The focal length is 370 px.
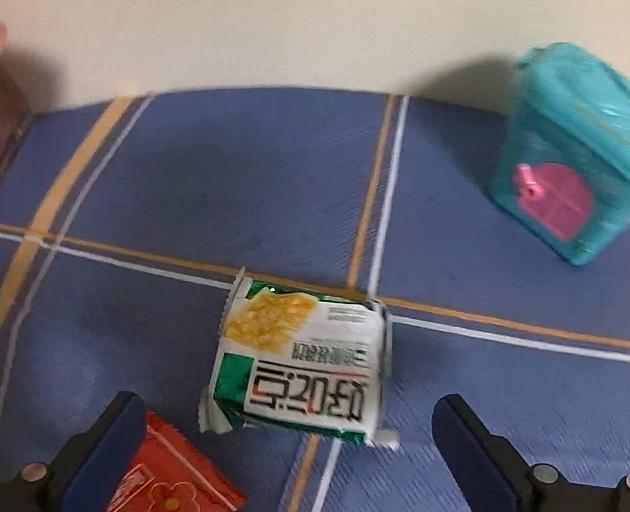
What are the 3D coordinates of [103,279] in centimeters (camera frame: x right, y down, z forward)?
(-11.9, 1.1, 18.3)

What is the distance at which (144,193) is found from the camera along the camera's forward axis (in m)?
0.211

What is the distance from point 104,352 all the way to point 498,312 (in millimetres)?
195

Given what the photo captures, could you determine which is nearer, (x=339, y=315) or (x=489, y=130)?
(x=339, y=315)

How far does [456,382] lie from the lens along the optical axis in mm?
142

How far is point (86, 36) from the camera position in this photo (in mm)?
220

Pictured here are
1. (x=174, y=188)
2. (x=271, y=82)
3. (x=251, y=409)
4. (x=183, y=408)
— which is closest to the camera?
(x=251, y=409)

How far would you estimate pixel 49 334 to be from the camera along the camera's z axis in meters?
0.170

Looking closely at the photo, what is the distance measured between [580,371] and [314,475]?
0.133 m

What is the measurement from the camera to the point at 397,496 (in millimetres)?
122

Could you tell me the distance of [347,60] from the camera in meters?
0.223

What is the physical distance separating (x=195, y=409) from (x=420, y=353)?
102 millimetres

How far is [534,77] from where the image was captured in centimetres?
12.0

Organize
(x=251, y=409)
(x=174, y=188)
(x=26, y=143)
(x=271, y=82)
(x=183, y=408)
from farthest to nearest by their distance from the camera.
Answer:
(x=26, y=143), (x=271, y=82), (x=174, y=188), (x=183, y=408), (x=251, y=409)

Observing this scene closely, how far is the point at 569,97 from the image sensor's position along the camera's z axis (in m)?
0.112

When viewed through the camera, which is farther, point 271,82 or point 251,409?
point 271,82

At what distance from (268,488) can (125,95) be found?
320mm

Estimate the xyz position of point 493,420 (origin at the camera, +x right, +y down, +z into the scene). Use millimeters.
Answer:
(78, 67, 132)

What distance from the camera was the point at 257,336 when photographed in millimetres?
133

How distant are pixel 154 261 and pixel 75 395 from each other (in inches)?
3.36

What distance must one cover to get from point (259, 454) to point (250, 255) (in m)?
0.094

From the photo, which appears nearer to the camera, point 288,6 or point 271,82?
point 288,6

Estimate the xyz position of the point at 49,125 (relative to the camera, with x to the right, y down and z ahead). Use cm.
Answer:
(-26.1, -14.0, 28.3)
